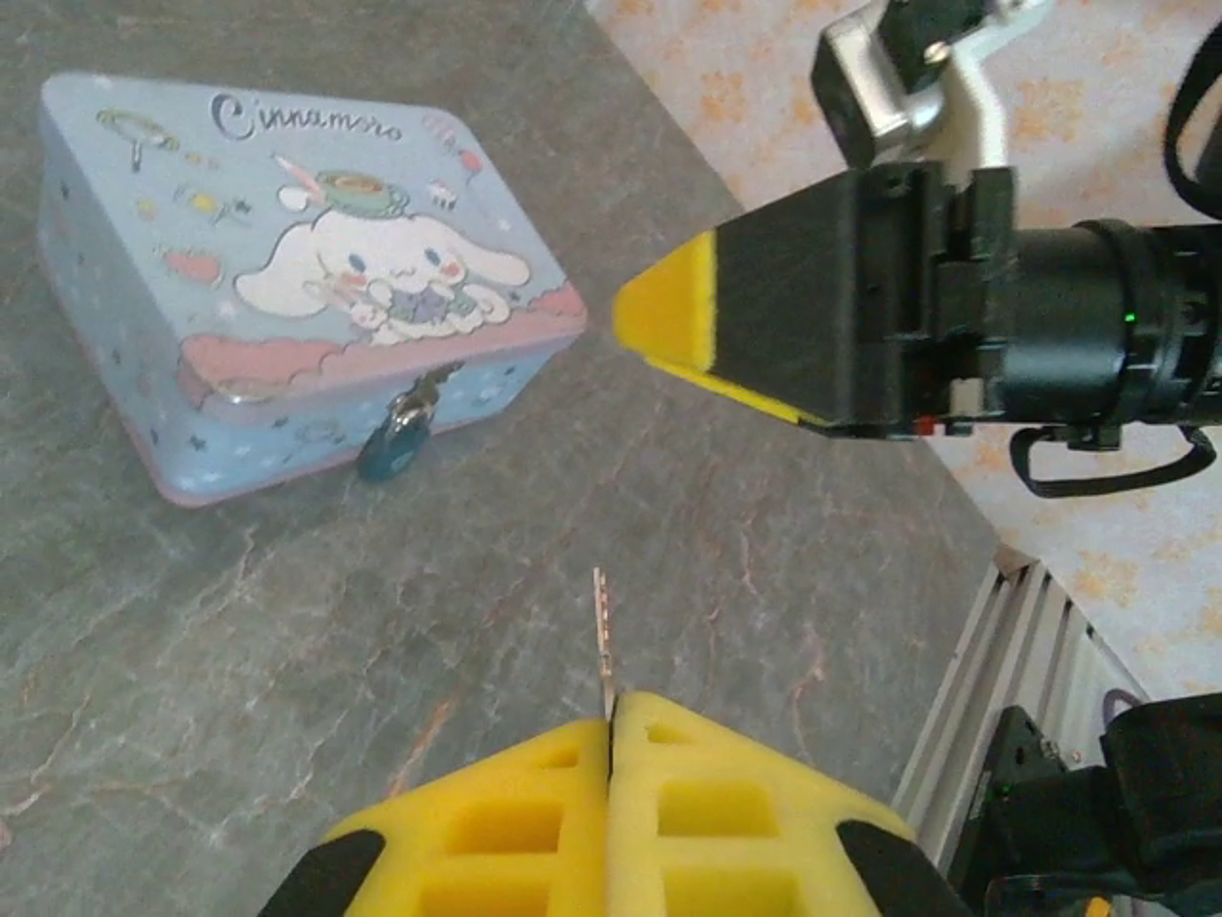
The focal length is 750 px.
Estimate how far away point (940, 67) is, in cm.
20.6
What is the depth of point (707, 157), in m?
0.76
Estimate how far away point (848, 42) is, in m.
0.22
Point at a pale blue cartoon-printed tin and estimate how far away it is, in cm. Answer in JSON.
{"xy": [281, 268], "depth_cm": 24.8}
